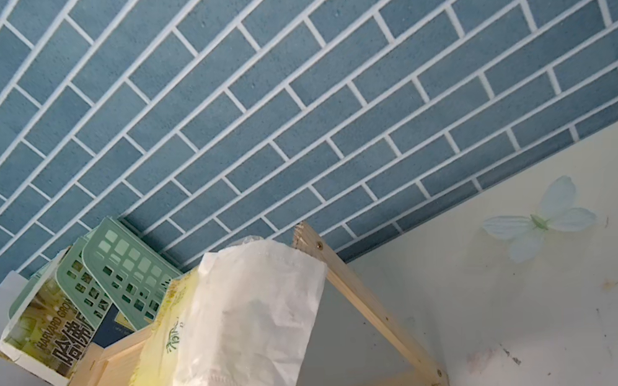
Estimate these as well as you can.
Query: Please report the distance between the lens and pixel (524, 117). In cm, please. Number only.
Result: 52.3
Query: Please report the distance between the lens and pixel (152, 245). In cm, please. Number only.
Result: 68.6
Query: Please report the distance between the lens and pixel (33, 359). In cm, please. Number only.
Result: 53.0
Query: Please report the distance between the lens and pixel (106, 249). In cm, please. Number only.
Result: 60.1
